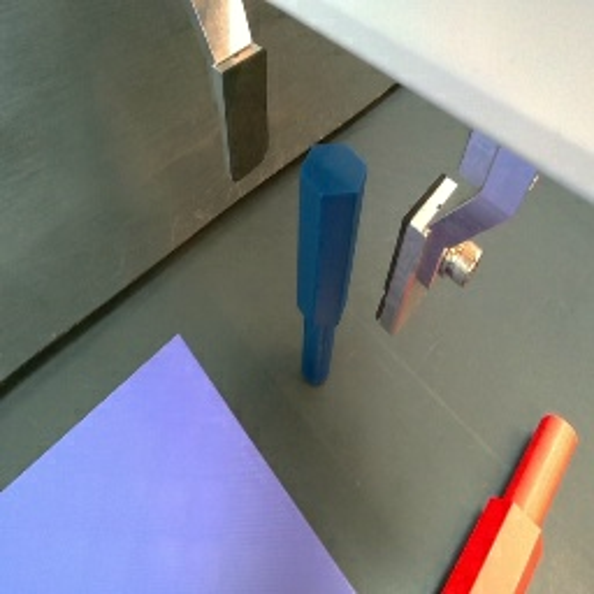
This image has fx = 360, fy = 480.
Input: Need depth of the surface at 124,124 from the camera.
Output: about 21.1 cm
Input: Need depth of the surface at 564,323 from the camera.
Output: about 21.3 cm
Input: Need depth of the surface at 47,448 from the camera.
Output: about 17.8 cm
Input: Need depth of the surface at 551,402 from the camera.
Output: about 19.0 cm
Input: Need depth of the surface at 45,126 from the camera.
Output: about 19.1 cm
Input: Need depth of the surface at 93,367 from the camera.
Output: about 19.9 cm
